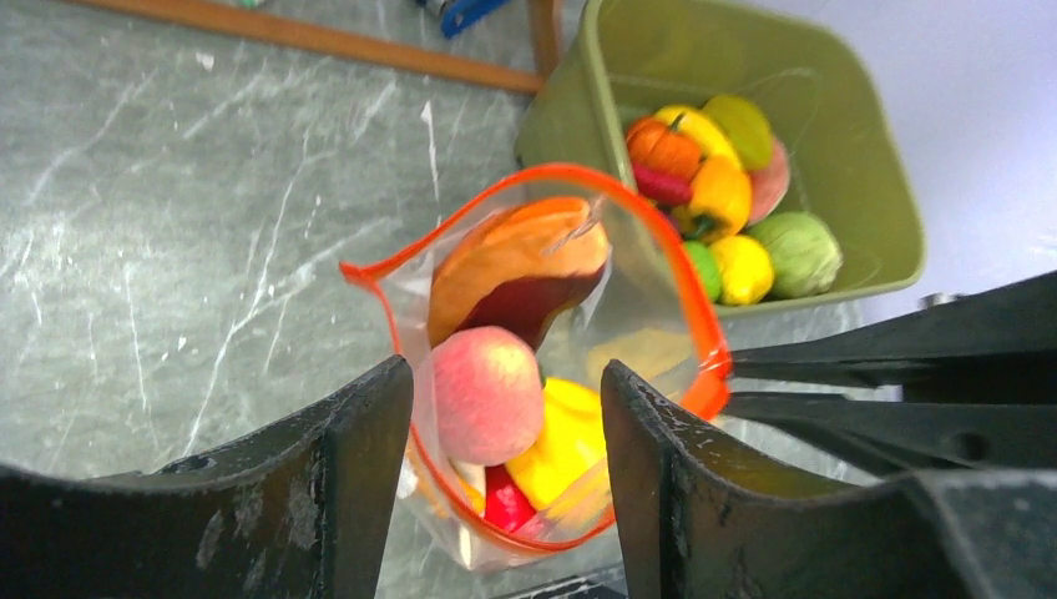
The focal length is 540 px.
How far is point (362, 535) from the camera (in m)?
0.105
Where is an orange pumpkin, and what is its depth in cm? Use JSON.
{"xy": [662, 149], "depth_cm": 51.0}
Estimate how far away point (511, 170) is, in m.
0.523
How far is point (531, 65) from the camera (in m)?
0.567
